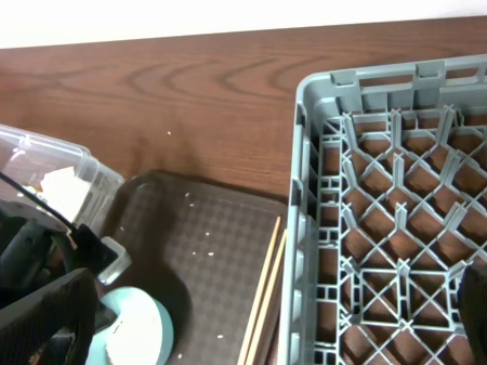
Centering the tool tip on the wooden stick near (273, 242) calls for a sideways translation of 0.011 meters to the left.
